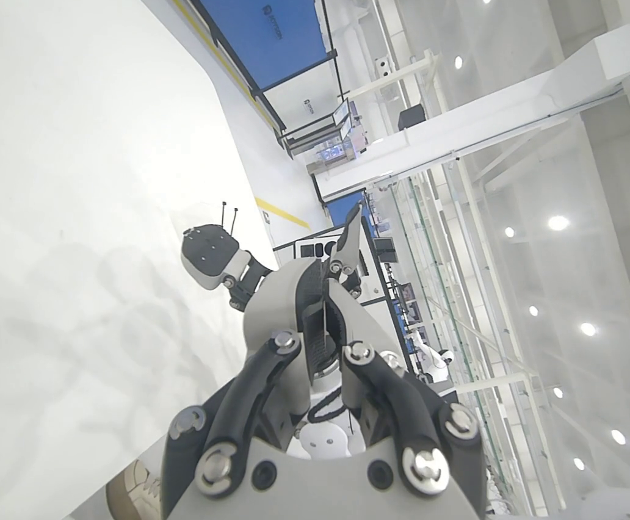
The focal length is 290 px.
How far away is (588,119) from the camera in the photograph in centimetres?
252.7

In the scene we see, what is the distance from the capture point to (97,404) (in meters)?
0.19

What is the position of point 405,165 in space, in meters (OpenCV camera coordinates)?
(1.023, -1.057, 3.127)

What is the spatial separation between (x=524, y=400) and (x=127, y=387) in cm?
545.6

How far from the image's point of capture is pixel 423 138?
3.00m

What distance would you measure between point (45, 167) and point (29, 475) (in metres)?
0.21

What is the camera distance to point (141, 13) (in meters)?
0.43

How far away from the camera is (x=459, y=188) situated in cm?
437.8

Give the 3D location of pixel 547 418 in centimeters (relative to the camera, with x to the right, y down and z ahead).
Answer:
(353.6, 239.6, 385.5)

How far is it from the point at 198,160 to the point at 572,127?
12.074ft

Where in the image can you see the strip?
(324, 317)

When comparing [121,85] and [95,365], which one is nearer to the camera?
[95,365]

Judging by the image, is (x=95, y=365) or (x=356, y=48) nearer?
(x=95, y=365)

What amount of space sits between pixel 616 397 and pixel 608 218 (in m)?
1.98

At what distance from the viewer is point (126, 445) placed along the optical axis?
19.4 centimetres

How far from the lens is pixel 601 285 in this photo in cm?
270.4

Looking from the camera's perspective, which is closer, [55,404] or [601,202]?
[55,404]

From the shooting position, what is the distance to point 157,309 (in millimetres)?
269
